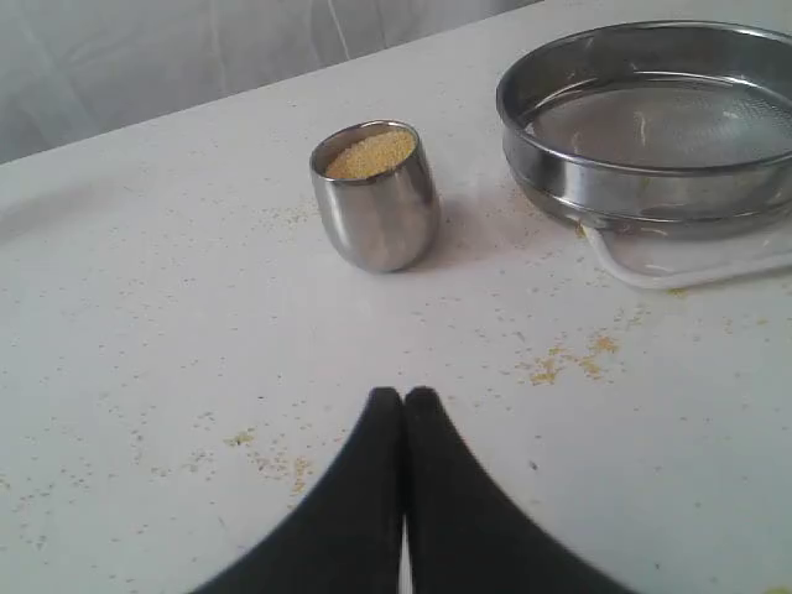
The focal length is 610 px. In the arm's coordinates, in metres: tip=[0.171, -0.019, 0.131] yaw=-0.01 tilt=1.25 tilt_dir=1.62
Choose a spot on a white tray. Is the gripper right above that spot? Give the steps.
White tray: at (693, 259)
Going straight down, the gripper lands: below the image
Offset right in the image ≈ 0.141 m
Offset up in the image ≈ 0.194 m
Image right, in the arm's axes = (cos(yaw), sin(yaw)) = (cos(-0.01), sin(-0.01)) = (1.000, -0.010)
Image up, in the arm's axes = (-sin(yaw), cos(yaw)) = (0.010, 1.000)
Move = offset right × image right + offset up × image up = 0.141 × (1.000, -0.010) + 0.194 × (0.010, 1.000) = (0.143, 0.193) m
Goal = tip + move = (0.171, -0.019) + (0.143, 0.193) = (0.314, 0.174) m
Length of the move = √(0.143² + 0.193²) = 0.240 m
Lined up (within 0.02 m)? 0.240 ≥ 0.02, so no
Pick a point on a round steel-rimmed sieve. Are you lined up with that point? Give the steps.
Round steel-rimmed sieve: at (650, 118)
Going straight down, the gripper lands: below the image
Offset right in the image ≈ 0.166 m
Offset up in the image ≈ 0.349 m
Image right, in the arm's axes = (cos(yaw), sin(yaw)) = (cos(-0.01), sin(-0.01)) = (1.000, -0.010)
Image up, in the arm's axes = (-sin(yaw), cos(yaw)) = (0.010, 1.000)
Move = offset right × image right + offset up × image up = 0.166 × (1.000, -0.010) + 0.349 × (0.010, 1.000) = (0.169, 0.347) m
Goal = tip + move = (0.171, -0.019) + (0.169, 0.347) = (0.340, 0.328) m
Length of the move = √(0.169² + 0.347²) = 0.386 m
Lined up (within 0.02 m)? 0.386 ≥ 0.02, so no
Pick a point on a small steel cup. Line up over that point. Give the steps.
Small steel cup: at (378, 199)
Going straight down, the gripper lands: below the image
Offset right in the image ≈ -0.025 m
Offset up in the image ≈ 0.211 m
Image right, in the arm's axes = (cos(yaw), sin(yaw)) = (cos(-0.01), sin(-0.01)) = (1.000, -0.010)
Image up, in the arm's axes = (-sin(yaw), cos(yaw)) = (0.010, 1.000)
Move = offset right × image right + offset up × image up = -0.025 × (1.000, -0.010) + 0.211 × (0.010, 1.000) = (-0.023, 0.211) m
Goal = tip + move = (0.171, -0.019) + (-0.023, 0.211) = (0.148, 0.192) m
Length of the move = √((-0.023)² + 0.211²) = 0.212 m
Lined up to begin with (within 0.02 m)? 0.212 ≥ 0.02, so no
